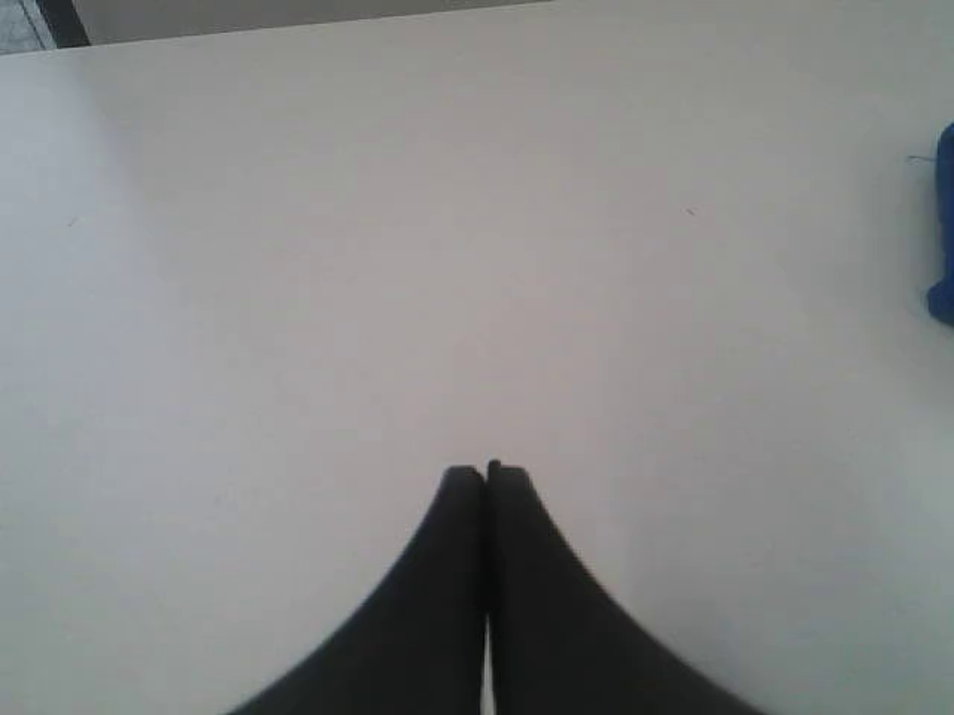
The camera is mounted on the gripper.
Which way must you shift to be aligned with the towel located at 942,224: left or right?
A) right B) left

A) right

Tool tip moves 10 cm along its heading. Still short of the towel located at 942,224 afterwards?
A) No B) Yes

B) Yes

